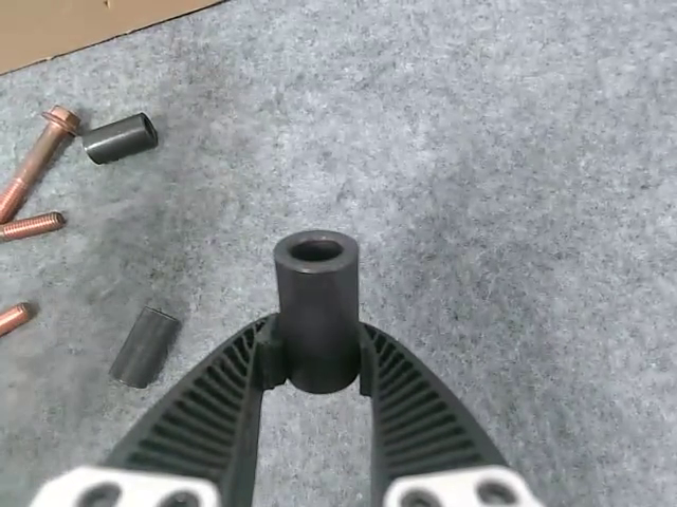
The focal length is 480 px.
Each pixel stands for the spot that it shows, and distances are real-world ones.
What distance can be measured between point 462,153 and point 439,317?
0.087 m

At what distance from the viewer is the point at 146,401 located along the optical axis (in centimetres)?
22.3

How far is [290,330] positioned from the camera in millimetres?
113

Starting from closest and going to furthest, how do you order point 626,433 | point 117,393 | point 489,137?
point 626,433, point 117,393, point 489,137

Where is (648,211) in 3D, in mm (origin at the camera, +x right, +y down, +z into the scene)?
(143, -20, 228)

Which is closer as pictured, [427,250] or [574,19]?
[427,250]

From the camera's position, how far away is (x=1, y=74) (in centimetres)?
29.3

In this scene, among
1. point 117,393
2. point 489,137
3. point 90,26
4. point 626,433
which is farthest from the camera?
point 90,26

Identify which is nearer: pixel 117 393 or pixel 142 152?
pixel 117 393

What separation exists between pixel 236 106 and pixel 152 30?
0.082 meters

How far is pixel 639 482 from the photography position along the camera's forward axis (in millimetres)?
193

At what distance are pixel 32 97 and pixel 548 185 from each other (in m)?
0.300

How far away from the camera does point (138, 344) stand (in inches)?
8.51

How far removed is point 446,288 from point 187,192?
0.474 ft

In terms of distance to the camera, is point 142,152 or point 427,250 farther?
point 142,152

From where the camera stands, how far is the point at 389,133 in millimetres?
255

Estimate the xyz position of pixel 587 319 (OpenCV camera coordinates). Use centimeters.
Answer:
(10.8, 3.0, 21.6)

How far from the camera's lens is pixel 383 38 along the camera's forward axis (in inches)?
10.80

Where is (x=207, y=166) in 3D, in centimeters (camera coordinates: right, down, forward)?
(-7.6, -4.7, 25.9)

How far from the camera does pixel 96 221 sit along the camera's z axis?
25.5 cm

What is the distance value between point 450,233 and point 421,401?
147 mm

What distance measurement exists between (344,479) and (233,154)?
17.2 centimetres

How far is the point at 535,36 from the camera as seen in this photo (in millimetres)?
265
